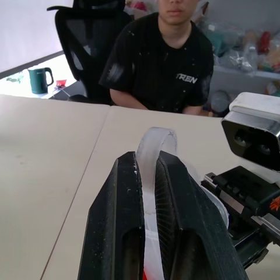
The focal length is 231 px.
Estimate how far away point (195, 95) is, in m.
1.006
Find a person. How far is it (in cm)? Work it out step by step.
Position in the image: (168, 56)
Edges: (109, 55), (213, 58)
Size in pixels = sqrt((213 - 109)^2 + (58 - 55)^2) = 104 px
Actual size: about 42.9 cm
Depth = focal length * actual size / size in pixels = 231 * 42.9 / 104 = 95.3 cm
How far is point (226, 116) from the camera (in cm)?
16.5
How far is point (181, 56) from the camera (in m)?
0.913
